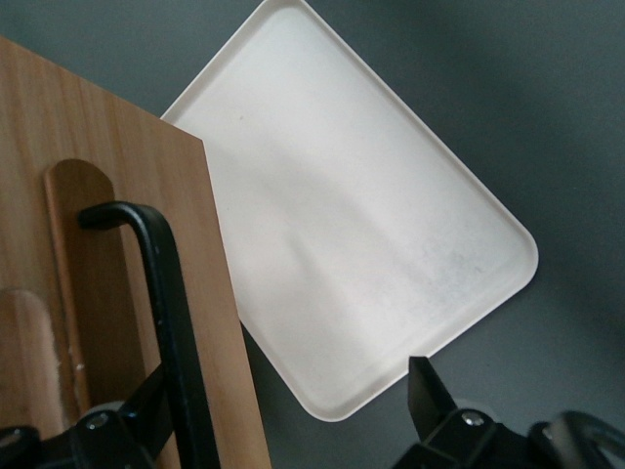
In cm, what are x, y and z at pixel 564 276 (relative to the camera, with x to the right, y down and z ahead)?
(21.1, 3.5, 31.8)

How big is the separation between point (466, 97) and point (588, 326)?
22.5cm

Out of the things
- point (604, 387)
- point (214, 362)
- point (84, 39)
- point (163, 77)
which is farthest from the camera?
point (84, 39)

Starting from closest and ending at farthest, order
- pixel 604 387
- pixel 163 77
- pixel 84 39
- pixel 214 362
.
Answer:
pixel 214 362
pixel 604 387
pixel 163 77
pixel 84 39

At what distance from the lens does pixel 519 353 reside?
32.8 cm

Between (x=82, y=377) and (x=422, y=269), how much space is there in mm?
290

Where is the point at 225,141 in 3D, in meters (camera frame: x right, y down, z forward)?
(-0.102, -0.104, 0.418)

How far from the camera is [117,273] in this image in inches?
5.95

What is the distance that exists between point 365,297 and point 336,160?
139mm

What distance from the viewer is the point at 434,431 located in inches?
3.89

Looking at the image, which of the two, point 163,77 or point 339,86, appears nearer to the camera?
point 339,86

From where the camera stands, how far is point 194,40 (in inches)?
16.92

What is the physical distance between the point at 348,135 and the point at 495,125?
0.444 feet

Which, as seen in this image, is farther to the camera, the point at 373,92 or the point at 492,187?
the point at 373,92

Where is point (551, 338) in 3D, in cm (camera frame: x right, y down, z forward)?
(20.2, 8.9, 32.1)

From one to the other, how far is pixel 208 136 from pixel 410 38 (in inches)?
9.28

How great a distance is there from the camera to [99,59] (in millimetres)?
472

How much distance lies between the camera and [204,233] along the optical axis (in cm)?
22.4

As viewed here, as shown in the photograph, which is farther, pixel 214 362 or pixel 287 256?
pixel 287 256

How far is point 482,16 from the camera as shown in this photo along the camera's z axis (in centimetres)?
33.9

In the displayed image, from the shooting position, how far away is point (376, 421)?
0.365 meters

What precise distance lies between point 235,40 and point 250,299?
0.927 ft

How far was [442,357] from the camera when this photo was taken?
0.348m
